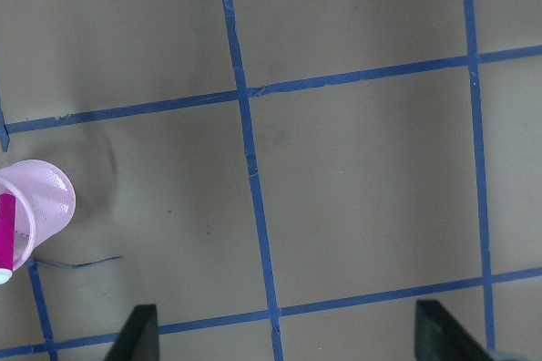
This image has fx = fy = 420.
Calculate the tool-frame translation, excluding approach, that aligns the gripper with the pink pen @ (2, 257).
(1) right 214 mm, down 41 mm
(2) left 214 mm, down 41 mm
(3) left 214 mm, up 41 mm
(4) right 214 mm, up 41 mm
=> 2
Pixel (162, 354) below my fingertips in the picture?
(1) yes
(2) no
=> 1
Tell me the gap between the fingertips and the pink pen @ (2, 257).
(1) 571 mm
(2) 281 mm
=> 2
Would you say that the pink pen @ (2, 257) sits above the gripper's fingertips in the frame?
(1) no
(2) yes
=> 2
